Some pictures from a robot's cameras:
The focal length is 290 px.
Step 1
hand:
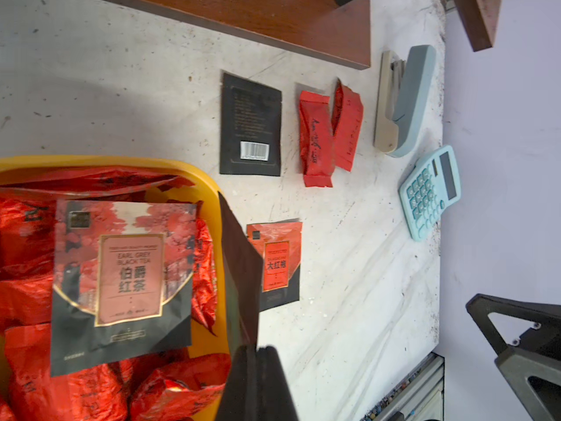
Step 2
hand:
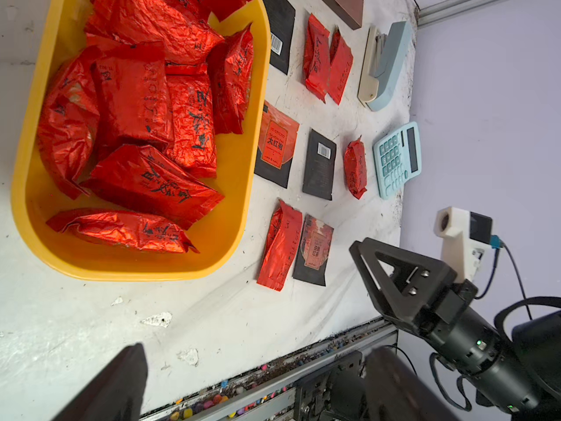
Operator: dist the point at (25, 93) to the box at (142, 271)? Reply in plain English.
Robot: The point at (25, 93) and the box at (142, 271) sit about 5.5 in from each other.
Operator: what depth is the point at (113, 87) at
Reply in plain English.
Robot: The depth of the point at (113, 87) is 7.8 in.
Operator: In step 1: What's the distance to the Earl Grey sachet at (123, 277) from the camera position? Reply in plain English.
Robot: The camera depth at the Earl Grey sachet at (123, 277) is 6.8 in.
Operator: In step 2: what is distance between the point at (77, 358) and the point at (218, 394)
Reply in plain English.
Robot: As the crow flies, the point at (77, 358) to the point at (218, 394) is 7.4 in.
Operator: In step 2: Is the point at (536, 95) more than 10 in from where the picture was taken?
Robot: Yes.
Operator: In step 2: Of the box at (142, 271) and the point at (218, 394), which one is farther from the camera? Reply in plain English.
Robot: Of the point at (218, 394) and the box at (142, 271), the one sitting further away is the point at (218, 394).
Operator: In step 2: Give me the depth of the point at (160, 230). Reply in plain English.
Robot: The z-distance from the camera to the point at (160, 230) is 8.2 in.
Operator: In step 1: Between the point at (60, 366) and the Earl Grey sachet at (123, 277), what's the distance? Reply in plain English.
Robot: Between the point at (60, 366) and the Earl Grey sachet at (123, 277), the distance is 2.0 in.
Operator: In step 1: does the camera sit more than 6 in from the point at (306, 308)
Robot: Yes.
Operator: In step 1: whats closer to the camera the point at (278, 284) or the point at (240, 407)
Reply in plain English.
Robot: Between the point at (278, 284) and the point at (240, 407), the one more in the foreground is the point at (240, 407).
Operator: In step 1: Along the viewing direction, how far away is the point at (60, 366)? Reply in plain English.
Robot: The distance from the camera to the point at (60, 366) is 6.1 in.
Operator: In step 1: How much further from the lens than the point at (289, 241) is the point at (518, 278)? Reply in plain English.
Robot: The front-to-back separation from the point at (289, 241) back to the point at (518, 278) is 10.4 in.
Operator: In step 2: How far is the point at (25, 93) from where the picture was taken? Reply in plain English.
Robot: The estimated depth of the point at (25, 93) from the camera is 7.4 in.
